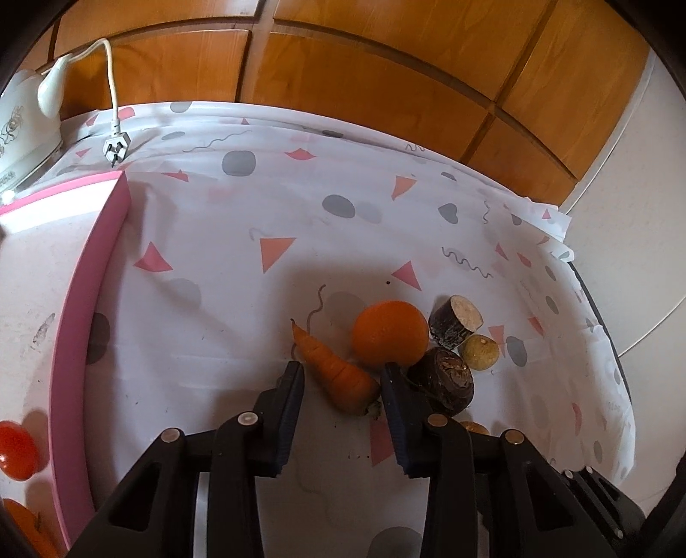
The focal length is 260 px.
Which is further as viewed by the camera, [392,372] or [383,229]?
[383,229]

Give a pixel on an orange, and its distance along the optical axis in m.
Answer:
(390, 335), 0.124 m

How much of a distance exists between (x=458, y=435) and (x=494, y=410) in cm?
11.3

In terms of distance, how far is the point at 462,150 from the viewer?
378 mm

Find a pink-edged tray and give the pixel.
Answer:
(86,301)

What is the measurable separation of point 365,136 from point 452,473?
39.3cm

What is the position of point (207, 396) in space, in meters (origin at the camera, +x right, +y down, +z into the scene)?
(-0.060, 0.044, 0.103)

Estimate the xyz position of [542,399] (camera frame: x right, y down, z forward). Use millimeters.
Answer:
(178, 88, 167)

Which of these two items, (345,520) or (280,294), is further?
(280,294)

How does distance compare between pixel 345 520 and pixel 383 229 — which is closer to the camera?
pixel 345 520

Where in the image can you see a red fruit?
(17, 451)

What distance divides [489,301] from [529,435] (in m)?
0.129

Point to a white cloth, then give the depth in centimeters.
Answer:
(240,241), 16.6 centimeters

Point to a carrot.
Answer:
[335,371]

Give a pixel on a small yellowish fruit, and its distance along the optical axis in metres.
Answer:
(480, 352), 0.155 metres

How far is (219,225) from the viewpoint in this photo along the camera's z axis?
167mm

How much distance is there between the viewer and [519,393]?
0.537 feet

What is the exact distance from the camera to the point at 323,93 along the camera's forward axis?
28.7 cm

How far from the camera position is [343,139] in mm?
328

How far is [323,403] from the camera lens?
0.398ft

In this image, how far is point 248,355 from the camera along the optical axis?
0.123 meters

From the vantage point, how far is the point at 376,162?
0.994 ft

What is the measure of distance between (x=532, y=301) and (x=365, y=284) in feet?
0.743
